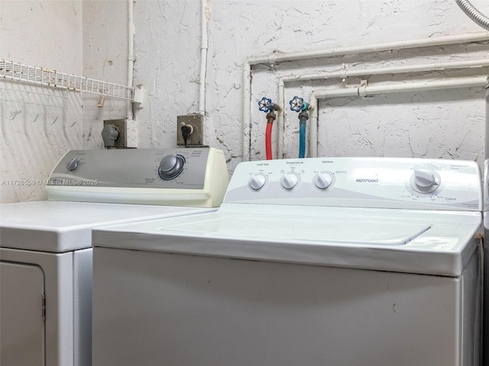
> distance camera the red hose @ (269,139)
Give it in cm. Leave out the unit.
204.1
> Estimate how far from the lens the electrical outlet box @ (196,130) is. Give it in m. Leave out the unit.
2.184
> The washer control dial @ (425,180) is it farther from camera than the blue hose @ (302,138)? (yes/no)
no
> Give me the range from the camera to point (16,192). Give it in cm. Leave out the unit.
217.7
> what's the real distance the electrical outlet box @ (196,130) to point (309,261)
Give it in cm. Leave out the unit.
97.7
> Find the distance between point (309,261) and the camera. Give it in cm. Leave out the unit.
129.5
